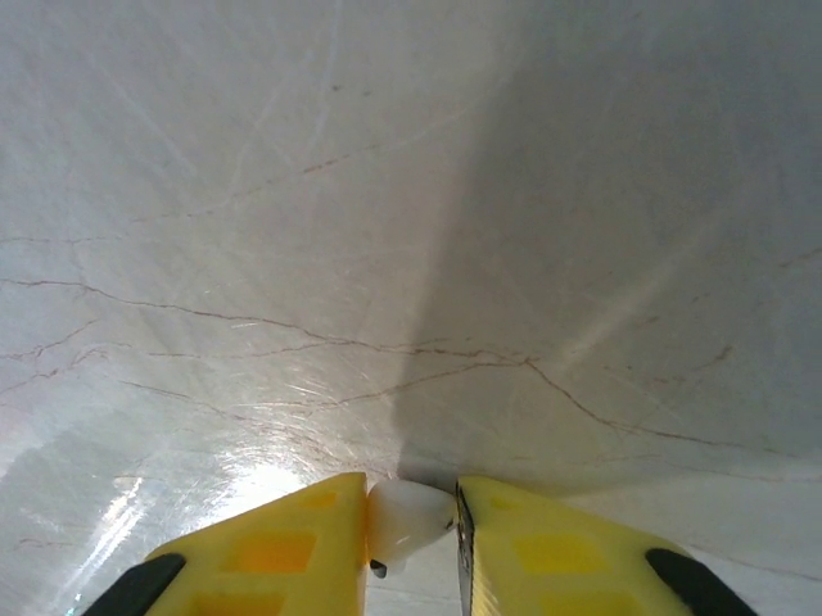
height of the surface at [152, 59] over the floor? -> 0.0 centimeters
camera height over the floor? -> 5.5 centimeters
